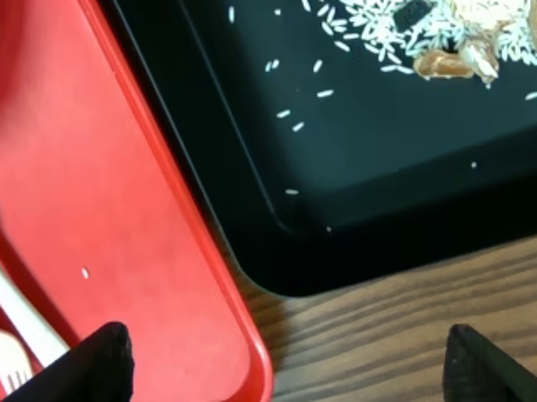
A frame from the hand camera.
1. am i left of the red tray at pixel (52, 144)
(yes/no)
No.
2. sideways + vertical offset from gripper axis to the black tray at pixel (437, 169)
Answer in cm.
right: 6.6 / down: 3.7
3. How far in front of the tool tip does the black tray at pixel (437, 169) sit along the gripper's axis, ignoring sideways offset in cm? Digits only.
14.4
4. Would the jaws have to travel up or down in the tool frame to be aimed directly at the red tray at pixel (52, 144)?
down
